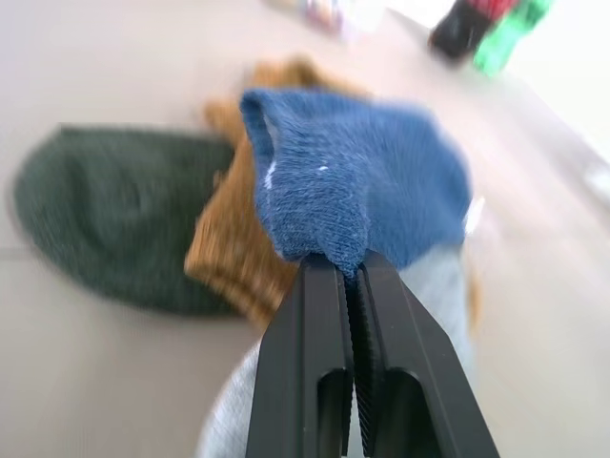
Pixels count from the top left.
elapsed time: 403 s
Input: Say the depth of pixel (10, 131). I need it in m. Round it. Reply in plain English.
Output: The camera's distance to pixel (10, 131) comes out to 0.14 m.
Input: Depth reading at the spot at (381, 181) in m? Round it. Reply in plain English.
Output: The estimated depth of the spot at (381, 181) from the camera is 0.12 m.
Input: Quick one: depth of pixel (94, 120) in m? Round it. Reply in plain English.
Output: In this image, the depth of pixel (94, 120) is roughly 0.17 m.
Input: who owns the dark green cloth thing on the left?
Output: i can't tell who owns it from a photo.
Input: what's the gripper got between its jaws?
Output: a blue cloth
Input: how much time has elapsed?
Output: 403 seconds have elapsed.
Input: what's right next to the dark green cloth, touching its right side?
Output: a brown cloth
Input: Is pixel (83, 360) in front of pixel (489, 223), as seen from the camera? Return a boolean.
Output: true
